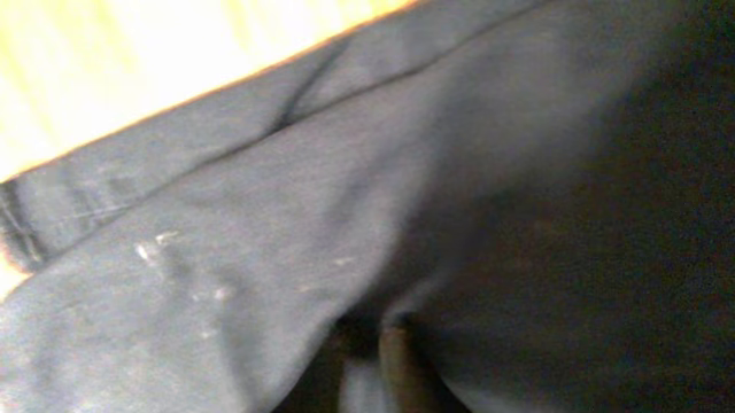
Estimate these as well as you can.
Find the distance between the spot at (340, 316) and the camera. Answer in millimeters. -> About 103 millimeters.
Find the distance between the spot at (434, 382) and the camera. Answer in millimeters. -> About 62 millimeters.
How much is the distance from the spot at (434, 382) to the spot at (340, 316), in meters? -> approx 0.045 meters
